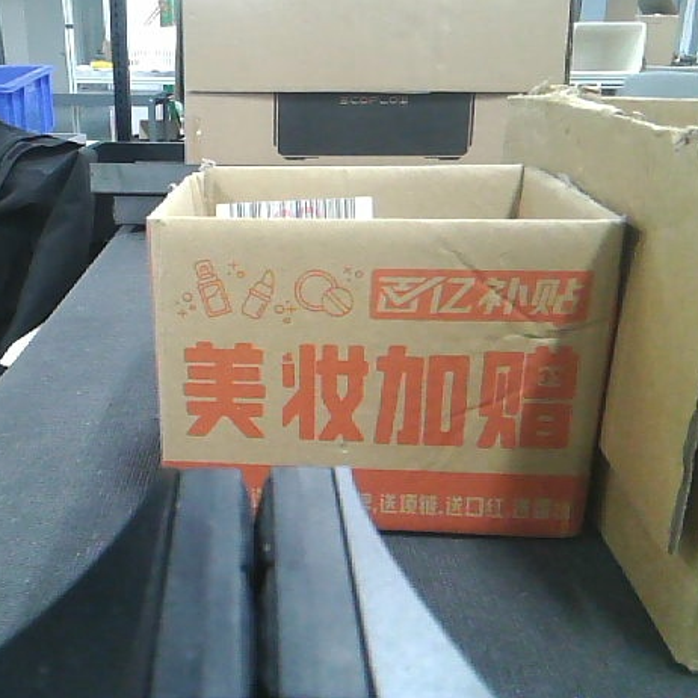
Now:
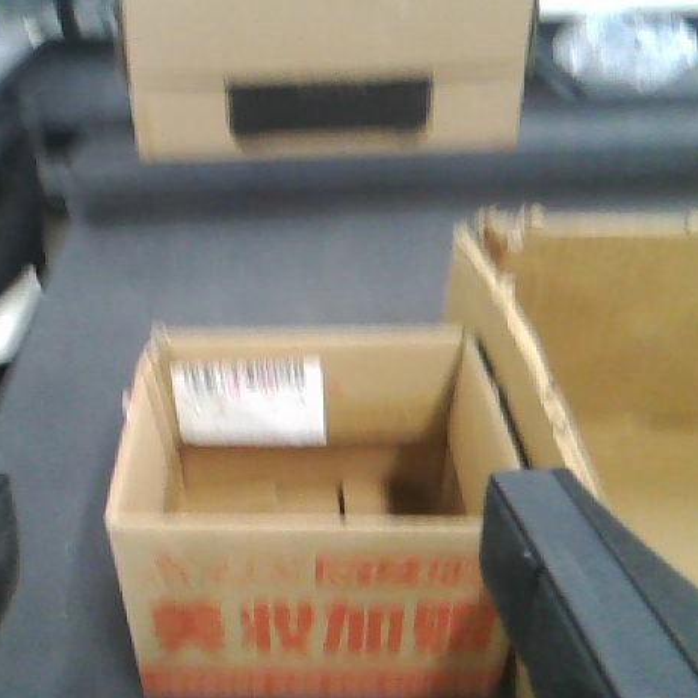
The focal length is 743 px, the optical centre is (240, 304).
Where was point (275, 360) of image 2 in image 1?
[325, 198]
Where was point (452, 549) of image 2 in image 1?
[532, 252]
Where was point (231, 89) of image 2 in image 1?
[279, 95]
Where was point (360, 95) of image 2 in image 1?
[402, 105]
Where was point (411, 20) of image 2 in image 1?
[450, 32]
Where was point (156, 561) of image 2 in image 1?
[194, 274]
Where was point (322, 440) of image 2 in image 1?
hidden
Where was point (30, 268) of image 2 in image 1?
hidden
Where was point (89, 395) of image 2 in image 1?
[122, 327]
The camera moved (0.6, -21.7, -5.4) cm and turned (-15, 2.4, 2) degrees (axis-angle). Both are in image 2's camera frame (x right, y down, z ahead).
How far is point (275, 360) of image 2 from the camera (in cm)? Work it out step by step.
Same point in image 1: (325, 198)
Lens distortion: small
Corrected for the turn = (325, 198) rotated by (15, -2.4, -2) degrees = (291, -15)
Shift in y = -15 - 360 = -375 px
Pixels from centre = -15 - 304 = -319 px
Depth = (focal length · move down - pixels from centre · move ahead) / shift = (743 · (-21.7) - (-319) · (-5.4)) / (-375) = (-16123.1 - 1722.6) / (-375) = -17845.7 / (-375) = 47.6 cm
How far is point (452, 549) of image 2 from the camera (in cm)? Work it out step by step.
Same point in image 1: (532, 252)
Lens distortion: small
Corrected for the turn = (532, 252) rotated by (15, -2.4, -2) degrees = (506, 40)
Shift in y = 40 - 549 = -509 px
Pixels from centre = 40 - 304 = -264 px
Depth = (focal length · move down - pixels from centre · move ahead) / shift = (743 · (-21.7) - (-264) · (-5.4)) / (-509) = (-16123.1 - 1425.6) / (-509) = -17548.7 / (-509) = 34.5 cm
